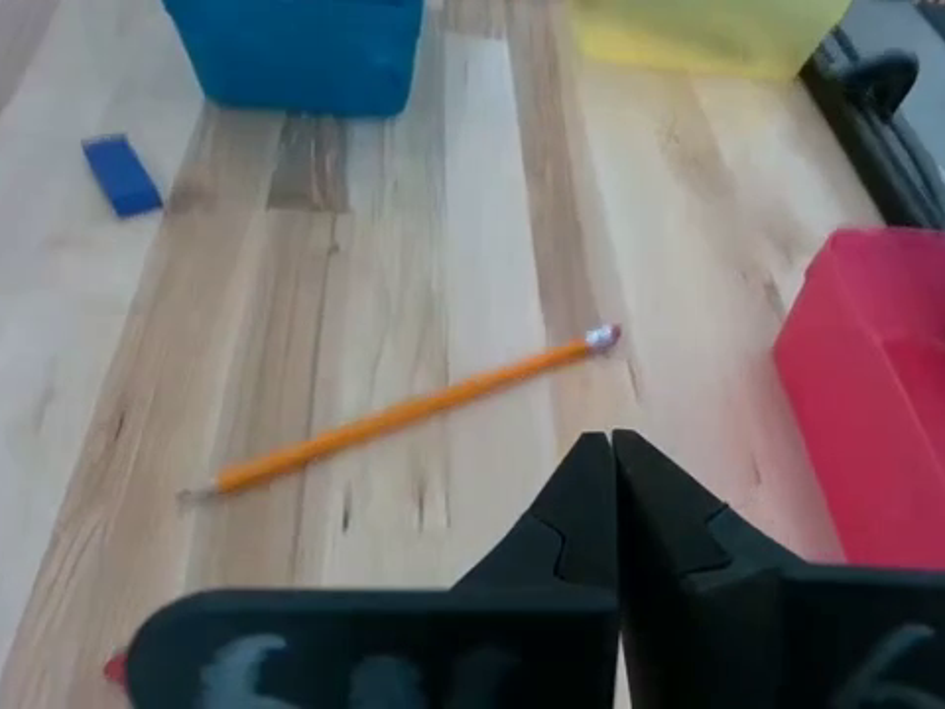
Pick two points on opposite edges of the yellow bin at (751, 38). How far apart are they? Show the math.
True span: about 17.0 cm
Edges: (577, 39), (821, 39)
Apparent span = 821 - 577 = 244 px
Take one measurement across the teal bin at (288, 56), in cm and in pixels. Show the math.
True span: about 11.1 cm
Edges: (189, 58), (414, 58)
Apparent span = 414 - 189 = 225 px
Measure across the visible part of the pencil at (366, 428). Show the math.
True span: about 18.7 cm
Edges: (182, 498), (619, 333)
Apparent span = sqrt((619 - 182)^2 + (498 - 333)^2) = 467 px
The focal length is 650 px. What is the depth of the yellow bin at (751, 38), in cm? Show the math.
Depth = focal length * true span / apparent span = 650 * 17.0 / 244 = 45.3 cm
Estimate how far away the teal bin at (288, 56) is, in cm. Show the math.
Depth = focal length * true span / apparent span = 650 * 11.1 / 225 = 32.1 cm
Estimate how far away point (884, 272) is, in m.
0.292
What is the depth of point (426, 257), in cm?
30.8
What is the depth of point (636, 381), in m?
0.288
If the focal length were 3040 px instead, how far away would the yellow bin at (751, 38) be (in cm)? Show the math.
Depth = focal length * true span / apparent span = 3040 * 17.0 / 244 = 211.8 cm
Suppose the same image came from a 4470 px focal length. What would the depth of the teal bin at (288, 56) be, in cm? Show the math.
Depth = focal length * true span / apparent span = 4470 * 11.1 / 225 = 220.5 cm
